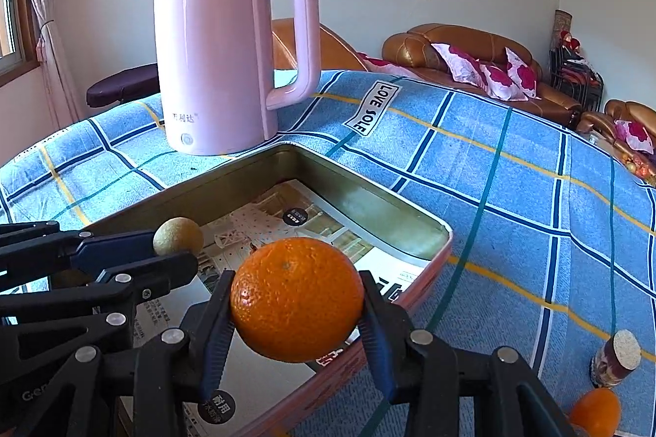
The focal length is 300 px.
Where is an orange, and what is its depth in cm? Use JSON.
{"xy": [296, 299], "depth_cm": 8.6}
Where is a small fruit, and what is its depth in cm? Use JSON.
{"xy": [178, 236], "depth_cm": 15.1}
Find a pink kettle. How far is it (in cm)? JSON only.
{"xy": [216, 57], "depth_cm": 26.8}
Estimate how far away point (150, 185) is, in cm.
27.0
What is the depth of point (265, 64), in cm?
29.8
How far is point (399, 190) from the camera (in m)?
0.26
